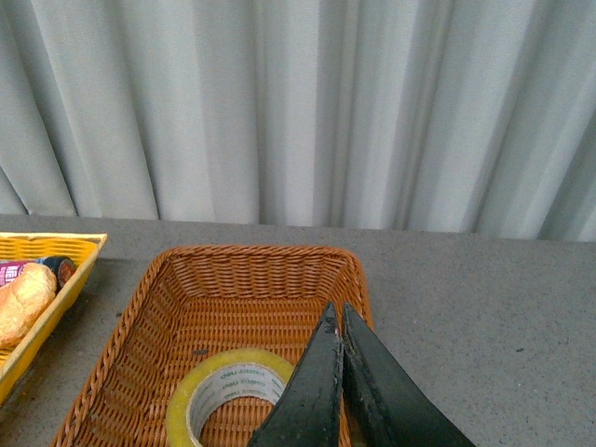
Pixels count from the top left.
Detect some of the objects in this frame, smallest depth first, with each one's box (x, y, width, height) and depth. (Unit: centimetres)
- yellow tape roll: [166, 348, 127, 99], 31.9 cm
- bread roll: [0, 263, 57, 85], 38.2 cm
- brown woven basket: [52, 246, 320, 201], 44.7 cm
- dark cylindrical can: [0, 256, 76, 35], 45.0 cm
- yellow basket: [0, 232, 107, 172], 47.7 cm

